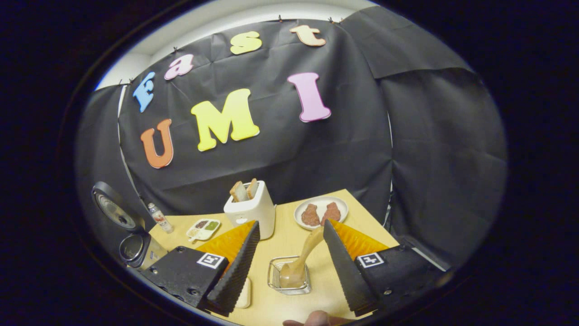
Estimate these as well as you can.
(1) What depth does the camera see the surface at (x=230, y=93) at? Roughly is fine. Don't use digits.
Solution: Sixty-four centimetres
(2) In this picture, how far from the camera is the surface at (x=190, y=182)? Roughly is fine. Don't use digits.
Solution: Sixty-eight centimetres
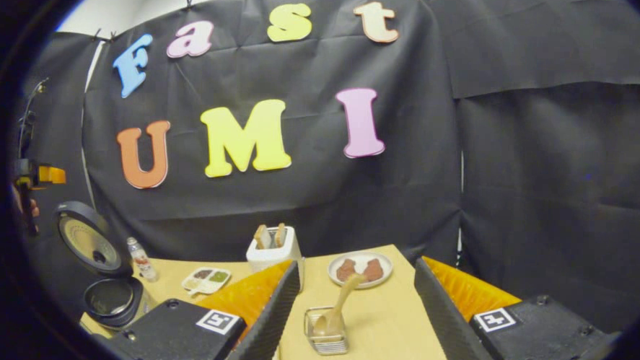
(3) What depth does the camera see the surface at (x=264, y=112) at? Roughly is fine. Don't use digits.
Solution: Eighty-seven centimetres
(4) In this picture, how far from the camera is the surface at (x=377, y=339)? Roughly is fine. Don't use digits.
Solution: Thirty-seven centimetres
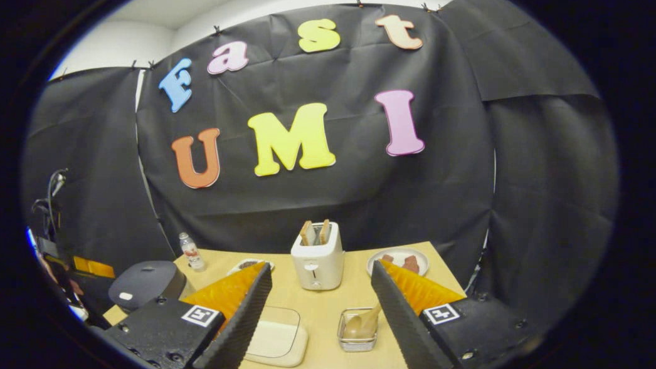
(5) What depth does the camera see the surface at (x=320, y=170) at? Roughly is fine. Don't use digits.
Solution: Eighty-three centimetres
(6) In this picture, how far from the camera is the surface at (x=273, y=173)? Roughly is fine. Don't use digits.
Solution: Eighty-four centimetres
